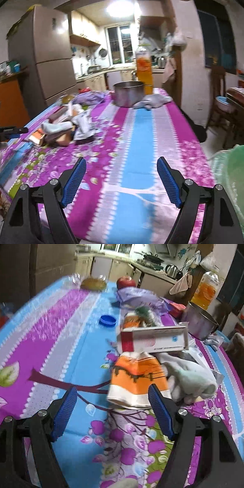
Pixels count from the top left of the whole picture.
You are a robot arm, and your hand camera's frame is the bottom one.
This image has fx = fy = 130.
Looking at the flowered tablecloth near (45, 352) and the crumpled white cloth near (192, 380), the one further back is the flowered tablecloth.
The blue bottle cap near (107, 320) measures 4.0 centimeters across.
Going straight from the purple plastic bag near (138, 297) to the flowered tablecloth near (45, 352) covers 29.2 centimeters.
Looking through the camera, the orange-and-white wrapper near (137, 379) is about 17.9 centimeters away.
